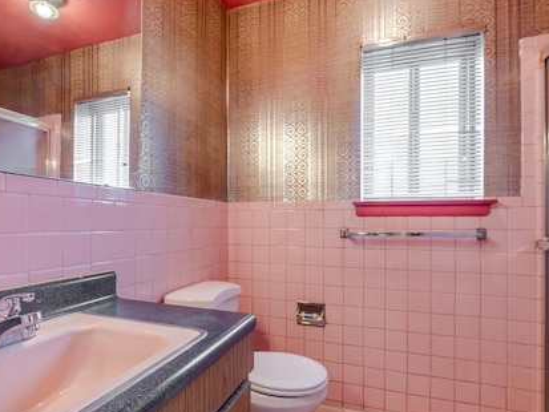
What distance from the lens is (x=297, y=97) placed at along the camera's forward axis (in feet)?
6.83

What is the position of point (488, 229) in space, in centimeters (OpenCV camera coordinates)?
(100, 12, 177)

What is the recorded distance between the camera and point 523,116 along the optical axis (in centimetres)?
178

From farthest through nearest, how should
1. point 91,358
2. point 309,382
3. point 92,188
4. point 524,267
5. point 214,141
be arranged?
point 214,141, point 524,267, point 309,382, point 92,188, point 91,358

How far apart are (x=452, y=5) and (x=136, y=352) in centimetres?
210

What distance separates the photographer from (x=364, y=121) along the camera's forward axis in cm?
198

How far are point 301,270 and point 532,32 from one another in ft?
5.08

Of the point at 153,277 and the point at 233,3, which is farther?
the point at 233,3

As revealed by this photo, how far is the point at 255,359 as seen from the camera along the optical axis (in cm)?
159

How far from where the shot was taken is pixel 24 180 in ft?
2.98

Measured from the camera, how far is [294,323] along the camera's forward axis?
199 centimetres

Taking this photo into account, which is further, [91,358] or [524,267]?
[524,267]

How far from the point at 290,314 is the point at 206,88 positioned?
1369 millimetres

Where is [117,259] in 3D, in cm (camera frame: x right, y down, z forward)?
(-58, 20, 124)

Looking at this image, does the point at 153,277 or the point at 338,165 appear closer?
the point at 153,277

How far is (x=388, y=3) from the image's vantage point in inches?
78.3

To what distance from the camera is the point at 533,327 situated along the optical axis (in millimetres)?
1695

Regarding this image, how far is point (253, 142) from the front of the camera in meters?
2.15

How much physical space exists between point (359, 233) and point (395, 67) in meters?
0.88

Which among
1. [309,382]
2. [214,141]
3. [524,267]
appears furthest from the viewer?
[214,141]

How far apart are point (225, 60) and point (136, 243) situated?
1.40 m

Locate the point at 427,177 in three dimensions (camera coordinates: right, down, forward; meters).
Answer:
(0.76, -0.13, 1.88)

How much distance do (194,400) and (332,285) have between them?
4.46 ft
